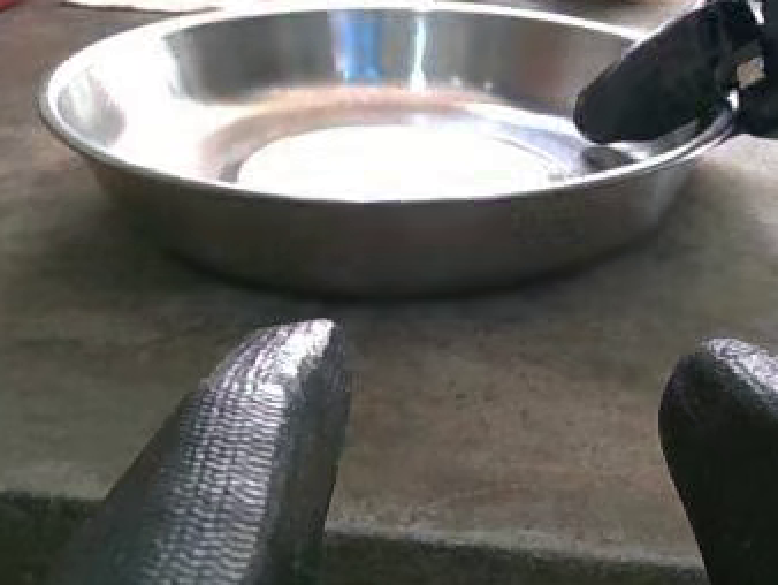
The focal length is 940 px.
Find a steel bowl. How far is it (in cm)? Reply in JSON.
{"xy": [353, 153], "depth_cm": 30.2}
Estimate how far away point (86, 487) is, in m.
0.158
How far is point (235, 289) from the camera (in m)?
0.224
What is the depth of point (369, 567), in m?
0.150
